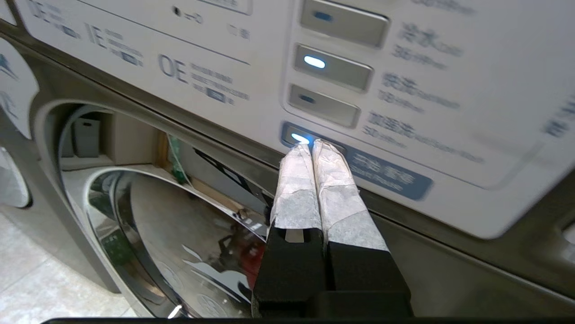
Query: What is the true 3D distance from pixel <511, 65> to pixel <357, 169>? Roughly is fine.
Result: The straight-line distance between pixel <511, 65> and pixel <357, 169> is 7 cm.
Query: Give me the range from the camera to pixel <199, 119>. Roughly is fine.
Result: The z-distance from the camera to pixel <199, 119> is 17 cm.
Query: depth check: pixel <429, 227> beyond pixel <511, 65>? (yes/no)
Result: Yes.
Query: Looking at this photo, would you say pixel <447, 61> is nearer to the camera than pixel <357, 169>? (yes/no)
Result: Yes.
